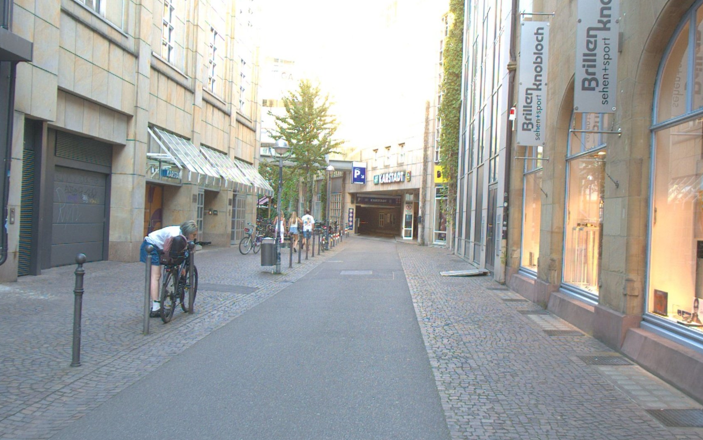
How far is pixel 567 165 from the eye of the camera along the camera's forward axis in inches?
461

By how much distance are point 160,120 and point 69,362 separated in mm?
14783

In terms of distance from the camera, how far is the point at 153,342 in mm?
7873

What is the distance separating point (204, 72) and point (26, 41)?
13.4 metres

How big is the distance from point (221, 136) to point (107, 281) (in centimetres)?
1439

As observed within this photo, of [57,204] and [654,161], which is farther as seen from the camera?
[57,204]

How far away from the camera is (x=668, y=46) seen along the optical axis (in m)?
7.48

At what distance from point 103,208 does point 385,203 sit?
36.7m

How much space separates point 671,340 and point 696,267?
1.39 metres

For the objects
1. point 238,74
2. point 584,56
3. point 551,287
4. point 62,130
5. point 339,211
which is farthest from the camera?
point 339,211

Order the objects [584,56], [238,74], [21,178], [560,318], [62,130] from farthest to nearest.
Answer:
[238,74] → [62,130] → [21,178] → [560,318] → [584,56]

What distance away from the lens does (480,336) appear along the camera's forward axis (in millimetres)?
8764

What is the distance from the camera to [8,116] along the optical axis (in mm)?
12092

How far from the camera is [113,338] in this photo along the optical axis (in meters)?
7.95

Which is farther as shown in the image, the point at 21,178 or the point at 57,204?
the point at 57,204

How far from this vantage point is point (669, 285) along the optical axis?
25.7 ft

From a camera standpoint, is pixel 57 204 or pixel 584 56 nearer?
pixel 584 56

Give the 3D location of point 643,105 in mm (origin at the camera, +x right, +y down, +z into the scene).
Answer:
(3387, -1268, 7843)

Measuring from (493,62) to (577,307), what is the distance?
1078 centimetres

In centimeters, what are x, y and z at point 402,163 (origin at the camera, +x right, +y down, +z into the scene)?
(327, -346, 4294)

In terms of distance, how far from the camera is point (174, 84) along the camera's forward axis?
21.7 m

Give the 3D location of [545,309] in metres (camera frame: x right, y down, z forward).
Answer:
(3.30, 1.45, 11.51)

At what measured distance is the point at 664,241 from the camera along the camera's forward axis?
25.7ft
